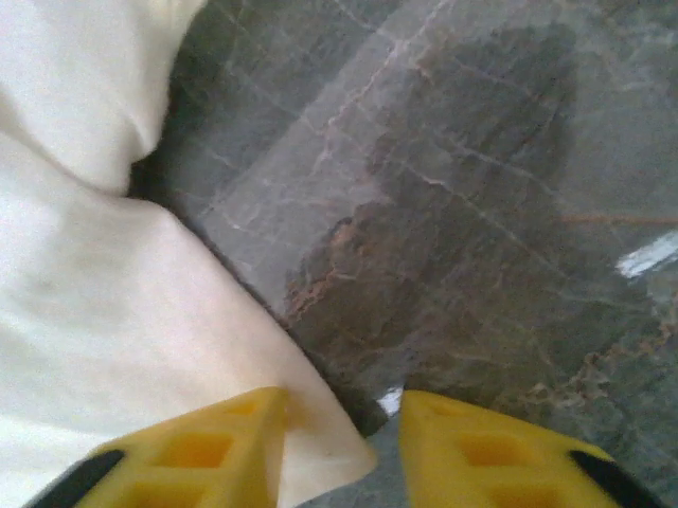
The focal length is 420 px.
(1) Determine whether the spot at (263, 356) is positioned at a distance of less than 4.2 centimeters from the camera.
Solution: No
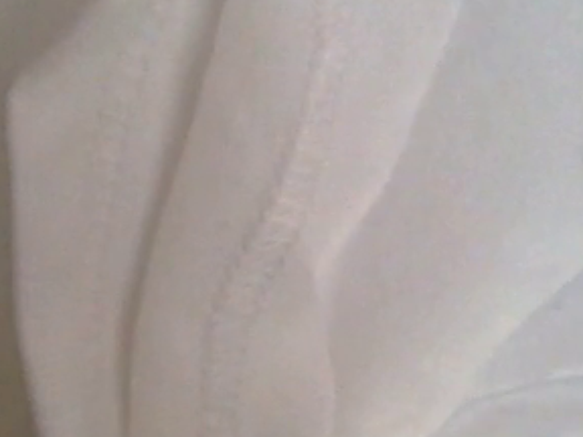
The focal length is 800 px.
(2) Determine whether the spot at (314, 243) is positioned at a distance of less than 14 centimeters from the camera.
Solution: Yes
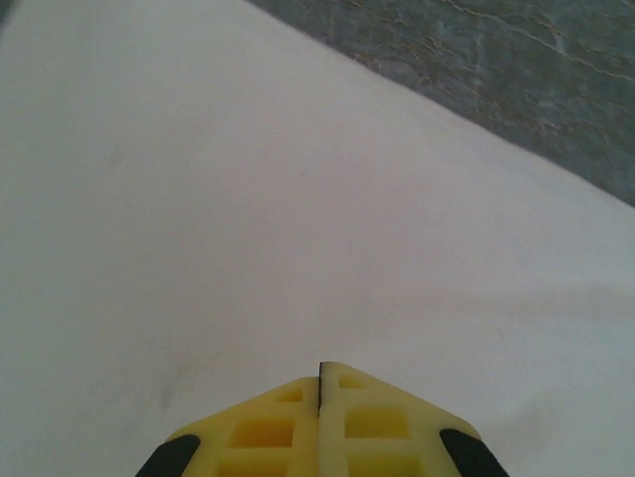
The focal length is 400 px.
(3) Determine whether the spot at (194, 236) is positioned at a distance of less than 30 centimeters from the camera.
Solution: Yes
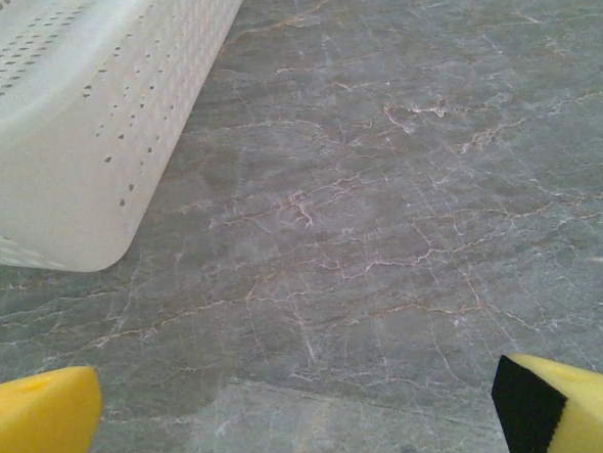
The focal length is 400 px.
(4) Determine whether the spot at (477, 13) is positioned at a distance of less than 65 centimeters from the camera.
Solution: Yes
